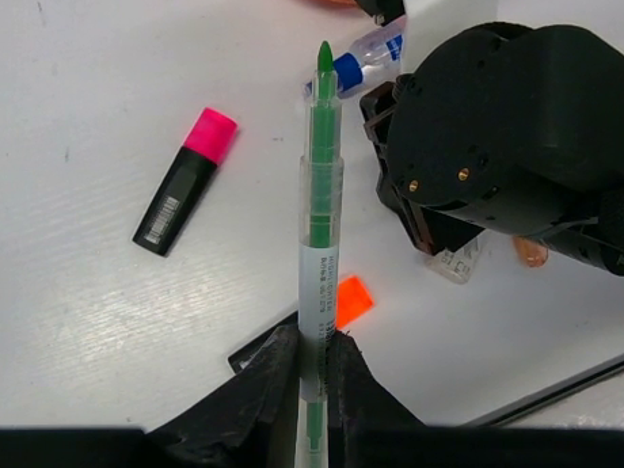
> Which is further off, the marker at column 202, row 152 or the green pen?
the marker
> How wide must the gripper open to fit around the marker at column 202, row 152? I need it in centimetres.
2.6 centimetres
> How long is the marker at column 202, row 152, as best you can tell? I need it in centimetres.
10.2 centimetres
